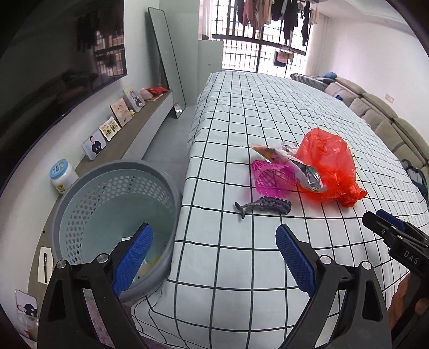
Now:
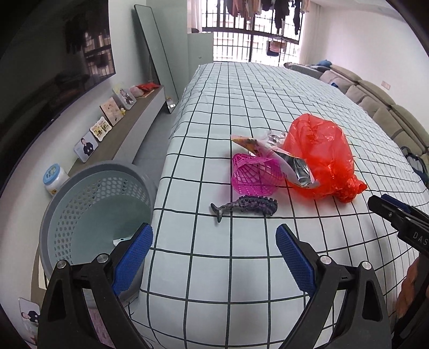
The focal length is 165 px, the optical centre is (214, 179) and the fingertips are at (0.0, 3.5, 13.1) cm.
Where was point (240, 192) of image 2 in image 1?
[261, 193]
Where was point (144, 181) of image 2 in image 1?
[167, 180]
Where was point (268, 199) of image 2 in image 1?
[284, 201]
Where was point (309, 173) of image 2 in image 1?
[319, 179]
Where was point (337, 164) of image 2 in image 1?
[342, 173]
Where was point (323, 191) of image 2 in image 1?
[329, 195]
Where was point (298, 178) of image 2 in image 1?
[309, 183]
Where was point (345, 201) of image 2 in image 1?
[347, 205]
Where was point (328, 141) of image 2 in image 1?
[335, 153]
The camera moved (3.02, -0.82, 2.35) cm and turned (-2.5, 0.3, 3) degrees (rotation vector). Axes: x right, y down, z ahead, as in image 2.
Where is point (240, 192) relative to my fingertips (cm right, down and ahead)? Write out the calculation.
Match in image 1: (261, 193)
Lens distortion: too large to triangulate
Depth by eye ≈ 18.5 cm
Right of the camera = (x − centre x) × depth / focal length = (240 − 214) × 18.5 / 165 = 2.9 cm
Down from the camera = (y − centre y) × depth / focal length = (192 − 179) × 18.5 / 165 = 1.5 cm
From the fingertips = (right, down, depth) − fingertips = (2.9, 1.5, 18.5) − (0.0, 3.5, 13.1) = (2.9, -2.0, 5.4) cm
Between the fingers? no
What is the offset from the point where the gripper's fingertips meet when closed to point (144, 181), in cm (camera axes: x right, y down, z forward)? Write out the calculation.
Match in image 1: (167, 180)
Lens distortion: too large to triangulate
Depth by eye ≈ 24.2 cm
Right of the camera ≈ -10.9 cm
Down from the camera ≈ 0.3 cm
From the fingertips = (right, down, depth) − fingertips = (-10.9, 0.3, 24.2) − (0.0, 3.5, 13.1) = (-10.9, -3.2, 11.1) cm
Between the fingers? no
